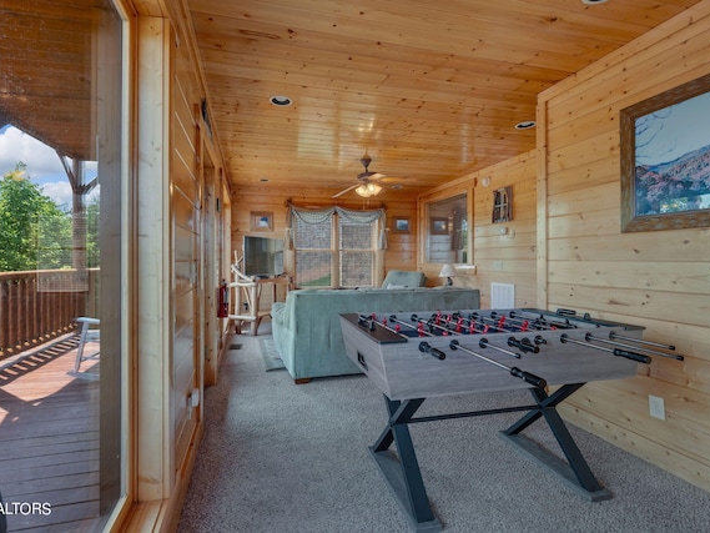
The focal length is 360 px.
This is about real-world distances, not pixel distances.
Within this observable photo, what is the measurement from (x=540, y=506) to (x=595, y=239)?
1661mm

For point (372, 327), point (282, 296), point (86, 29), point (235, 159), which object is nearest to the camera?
point (86, 29)

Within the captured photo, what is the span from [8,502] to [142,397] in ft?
2.03

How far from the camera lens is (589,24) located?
2.08 m

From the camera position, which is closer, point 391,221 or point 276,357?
point 276,357

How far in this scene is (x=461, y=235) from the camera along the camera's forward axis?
20.3 ft

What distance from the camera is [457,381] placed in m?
1.59

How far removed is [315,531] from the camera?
1.52 meters

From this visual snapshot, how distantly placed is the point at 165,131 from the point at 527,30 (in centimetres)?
209

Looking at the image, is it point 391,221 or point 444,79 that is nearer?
point 444,79

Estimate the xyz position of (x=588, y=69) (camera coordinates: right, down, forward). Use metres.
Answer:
(1.59, -1.35, 2.52)

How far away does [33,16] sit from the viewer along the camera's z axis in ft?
2.65

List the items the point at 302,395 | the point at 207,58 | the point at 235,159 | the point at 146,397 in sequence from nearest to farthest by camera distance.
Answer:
the point at 146,397
the point at 207,58
the point at 302,395
the point at 235,159

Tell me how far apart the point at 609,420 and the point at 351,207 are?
213 inches

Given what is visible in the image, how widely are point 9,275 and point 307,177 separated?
528 centimetres

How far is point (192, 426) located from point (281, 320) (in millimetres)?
1622

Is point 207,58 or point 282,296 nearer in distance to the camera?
point 207,58

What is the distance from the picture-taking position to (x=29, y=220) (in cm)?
76

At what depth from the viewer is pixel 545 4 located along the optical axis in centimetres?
191

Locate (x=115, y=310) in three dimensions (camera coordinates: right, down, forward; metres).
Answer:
(-0.87, 0.16, 1.26)

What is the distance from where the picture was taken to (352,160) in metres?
4.82

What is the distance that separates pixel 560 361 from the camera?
1735 millimetres

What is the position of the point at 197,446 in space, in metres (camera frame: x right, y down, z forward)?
(-0.94, 1.07, 2.07)
